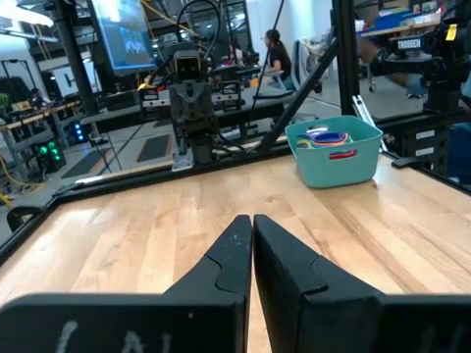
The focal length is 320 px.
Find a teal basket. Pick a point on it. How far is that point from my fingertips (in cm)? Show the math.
Where the fingertips would meet: pixel (251, 235), depth: about 11.0 cm
Teal basket: pixel (325, 172), depth: about 53.5 cm
Forward = object depth - fingertip depth = 53.5 - 11.0 = 42.5 cm
Right of the fingertips: about 16.3 cm
Down from the fingertips: about -3.2 cm
Straight-line distance = sqrt(forward^2 + right^2 + down^2) = sqrt(42.5^2 + 16.3^2 + (-3.2)^2) = 45.6 cm
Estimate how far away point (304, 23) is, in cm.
449.8
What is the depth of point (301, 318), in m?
0.06
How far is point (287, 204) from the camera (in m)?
0.53
